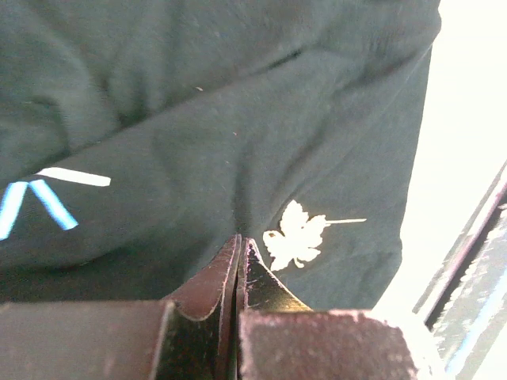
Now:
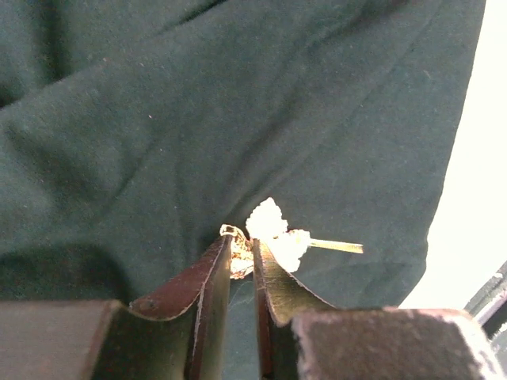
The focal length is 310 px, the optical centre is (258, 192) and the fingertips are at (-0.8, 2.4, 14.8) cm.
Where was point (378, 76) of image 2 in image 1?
[376, 114]
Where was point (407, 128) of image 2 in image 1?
[388, 152]
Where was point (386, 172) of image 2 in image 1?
[374, 183]
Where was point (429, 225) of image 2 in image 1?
[401, 223]
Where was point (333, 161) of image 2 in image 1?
[342, 174]
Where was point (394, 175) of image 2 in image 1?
[380, 185]
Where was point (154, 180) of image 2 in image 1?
[219, 187]
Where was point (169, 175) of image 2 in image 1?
[231, 183]
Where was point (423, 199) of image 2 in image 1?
[397, 203]
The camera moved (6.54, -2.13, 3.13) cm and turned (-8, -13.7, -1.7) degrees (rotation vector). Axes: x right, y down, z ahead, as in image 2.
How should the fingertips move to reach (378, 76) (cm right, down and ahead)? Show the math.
Match in image 1: (376, 114)
Lens distortion: small
Without the rotation = (376, 114) rotated by (8, 13.7, 1.7) degrees = (484, 57)
Disparity in x = 484 - 378 = 106 px
Pixels from centre = 484 - 258 = 226 px
Depth = (focal length * move right - pixels from centre * move ahead) / disparity = (310 * 6.54 - 226 * 3.13) / 106 = (2027.4 - 707.38) / 106 = 1320.02 / 106 = 12.5 cm
Right of the camera = (x - centre x) * depth / focal length = (378 - 258) * 12.5 / 310 = 4.8 cm
Down from the camera = (y - centre y) * depth / focal length = (76 - 192) * 12.5 / 310 = -4.7 cm
From the fingertips = (right, down, depth) - fingertips = (4.8, -4.7, 12.5) - (-0.8, 2.4, 14.8) = (5.6, -7.1, -2.3) cm
Between the fingers? no
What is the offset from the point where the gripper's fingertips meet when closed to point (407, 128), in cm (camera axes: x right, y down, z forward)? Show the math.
Match in image 1: (388, 152)
Lens distortion: small
Without the rotation = (388, 152) rotated by (8, 13.7, 1.7) degrees = (495, 103)
Disparity in x = 495 - 407 = 88 px
Pixels from centre = 495 - 258 = 237 px
Depth = (focal length * move right - pixels from centre * move ahead) / disparity = (310 * 6.54 - 237 * 3.13) / 88 = (2027.4 - 741.81) / 88 = 1285.59 / 88 = 14.6 cm
Right of the camera = (x - centre x) * depth / focal length = (407 - 258) * 14.6 / 310 = 7.0 cm
Down from the camera = (y - centre y) * depth / focal length = (128 - 192) * 14.6 / 310 = -3.0 cm
From the fingertips = (right, down, depth) - fingertips = (7.0, -3.0, 14.6) - (-0.8, 2.4, 14.8) = (7.8, -5.4, -0.2) cm
Between the fingers? no
